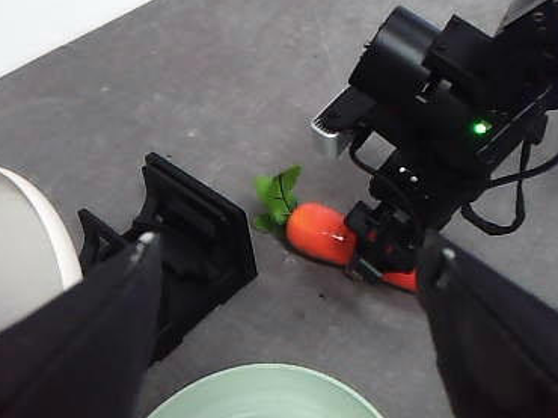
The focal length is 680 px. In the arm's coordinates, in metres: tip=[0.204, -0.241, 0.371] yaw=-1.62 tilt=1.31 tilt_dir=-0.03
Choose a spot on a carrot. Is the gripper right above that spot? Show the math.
Carrot: pixel (318, 230)
Going straight down, the gripper lands: below the picture
Gap right in the picture ~ -0.003 m
Gap up in the picture ~ 0.309 m
Picture right, in the arm's axes = (cos(yaw), sin(yaw)) = (cos(-1.62), sin(-1.62)) = (-0.049, -0.999)
Picture up, in the arm's axes = (-sin(yaw), cos(yaw)) = (0.999, -0.049)
Move = gap right * picture right + gap up * picture up = -0.003 * (-0.049, -0.999) + 0.309 * (0.999, -0.049) = (0.309, -0.012) m
New position = tip + move = (0.204, -0.241) + (0.309, -0.012) = (0.513, -0.253) m
Distance to move = sqrt(0.309**2 + (-0.012)**2) = 0.309 m
Lined up (within 0.02 m)? 0.309 >= 0.02, so no
